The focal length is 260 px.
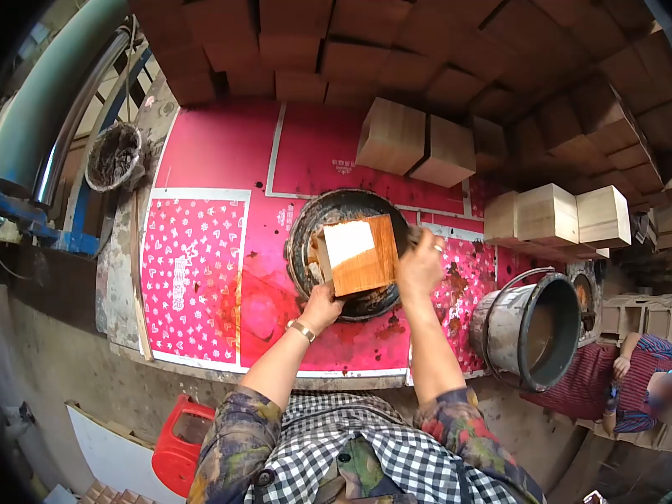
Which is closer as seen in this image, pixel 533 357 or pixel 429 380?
pixel 429 380

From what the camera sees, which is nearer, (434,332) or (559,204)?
(434,332)

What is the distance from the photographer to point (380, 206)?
602mm

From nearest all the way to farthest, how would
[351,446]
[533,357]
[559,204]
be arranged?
[351,446], [559,204], [533,357]

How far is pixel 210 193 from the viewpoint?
0.550m

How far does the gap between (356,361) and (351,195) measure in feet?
1.264

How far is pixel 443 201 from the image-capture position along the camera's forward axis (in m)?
0.642

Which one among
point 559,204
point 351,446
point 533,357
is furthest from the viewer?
point 533,357

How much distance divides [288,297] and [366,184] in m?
0.320

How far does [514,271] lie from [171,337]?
0.962m

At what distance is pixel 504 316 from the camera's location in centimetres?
47.1

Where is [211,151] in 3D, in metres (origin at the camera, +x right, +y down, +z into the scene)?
(-0.317, -0.251, 0.562)

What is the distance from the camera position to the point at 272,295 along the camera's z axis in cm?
54.8

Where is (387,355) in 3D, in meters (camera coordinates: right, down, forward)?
(0.119, 0.245, 0.571)

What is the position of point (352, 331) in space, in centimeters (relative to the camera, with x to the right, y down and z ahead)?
(3.5, 17.9, 56.2)

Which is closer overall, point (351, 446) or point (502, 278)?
point (351, 446)

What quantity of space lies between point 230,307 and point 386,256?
35.0cm

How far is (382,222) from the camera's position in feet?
1.515

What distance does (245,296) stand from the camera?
539mm

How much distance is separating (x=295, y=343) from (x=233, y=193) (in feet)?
1.206

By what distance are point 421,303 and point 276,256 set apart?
1.063ft

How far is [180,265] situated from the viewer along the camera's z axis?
518 millimetres

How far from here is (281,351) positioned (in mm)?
375
